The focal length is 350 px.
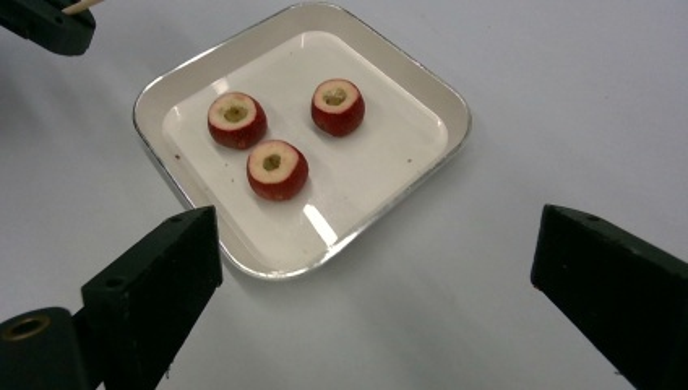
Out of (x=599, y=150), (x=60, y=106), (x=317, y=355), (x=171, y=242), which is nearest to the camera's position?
(x=171, y=242)

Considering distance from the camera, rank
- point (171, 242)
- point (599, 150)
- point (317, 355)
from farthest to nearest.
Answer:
point (599, 150)
point (317, 355)
point (171, 242)

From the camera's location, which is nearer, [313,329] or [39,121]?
[313,329]

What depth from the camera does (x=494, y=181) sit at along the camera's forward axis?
19.3 cm

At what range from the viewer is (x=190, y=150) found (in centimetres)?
20.2

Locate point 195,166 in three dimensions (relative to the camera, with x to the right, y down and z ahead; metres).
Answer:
(-0.083, -0.016, 0.197)

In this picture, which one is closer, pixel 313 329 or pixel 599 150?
pixel 313 329

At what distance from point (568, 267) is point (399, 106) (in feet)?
0.502

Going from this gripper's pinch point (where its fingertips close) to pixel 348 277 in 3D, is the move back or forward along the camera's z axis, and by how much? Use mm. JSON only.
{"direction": "forward", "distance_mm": 57}

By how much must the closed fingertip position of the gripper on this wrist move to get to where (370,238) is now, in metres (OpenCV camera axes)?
(0.005, 0.015, 0.066)

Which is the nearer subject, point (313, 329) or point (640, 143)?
point (313, 329)

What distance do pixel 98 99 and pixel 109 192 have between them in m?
0.073

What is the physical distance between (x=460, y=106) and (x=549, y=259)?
128 mm

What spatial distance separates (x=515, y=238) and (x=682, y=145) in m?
0.122

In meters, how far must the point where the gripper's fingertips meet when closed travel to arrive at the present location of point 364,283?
0.066

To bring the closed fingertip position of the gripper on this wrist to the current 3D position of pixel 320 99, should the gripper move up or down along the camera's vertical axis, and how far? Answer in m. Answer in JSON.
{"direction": "up", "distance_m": 0.058}

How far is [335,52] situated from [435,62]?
68 mm

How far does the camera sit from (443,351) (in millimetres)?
154

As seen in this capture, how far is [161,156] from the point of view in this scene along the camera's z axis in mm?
190

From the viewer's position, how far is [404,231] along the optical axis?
0.591 ft

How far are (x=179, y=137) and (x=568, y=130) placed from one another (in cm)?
23.0

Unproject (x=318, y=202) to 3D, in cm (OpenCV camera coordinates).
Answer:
(-1.3, 0.4, 18.6)

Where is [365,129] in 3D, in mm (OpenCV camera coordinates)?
(13, -38, 207)

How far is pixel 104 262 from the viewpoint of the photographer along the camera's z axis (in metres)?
0.174

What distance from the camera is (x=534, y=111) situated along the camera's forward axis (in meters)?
0.215

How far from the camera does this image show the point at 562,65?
23.2 centimetres

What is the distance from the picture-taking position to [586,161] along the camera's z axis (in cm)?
19.8
